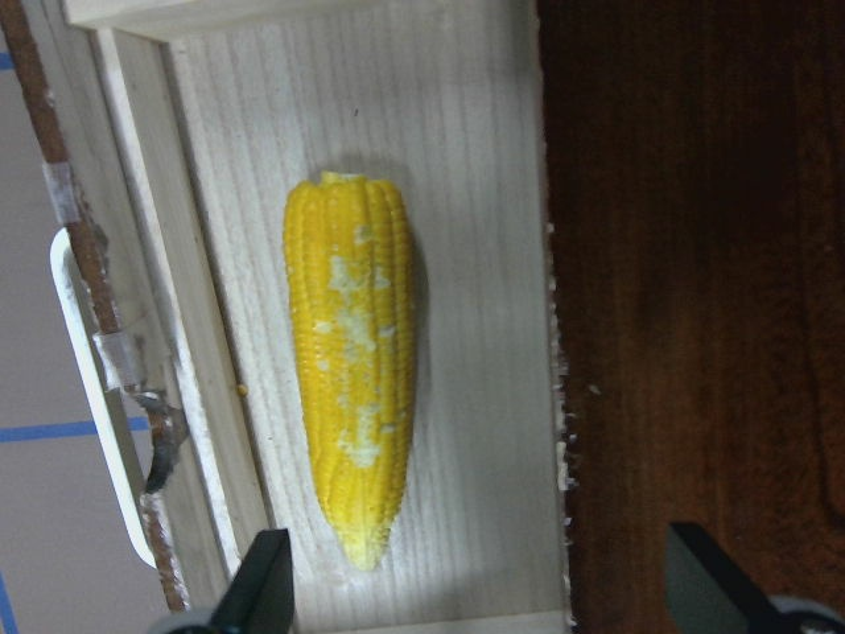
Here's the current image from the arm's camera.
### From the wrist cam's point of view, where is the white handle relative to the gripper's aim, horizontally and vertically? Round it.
left 15 centimetres, up 1 centimetre

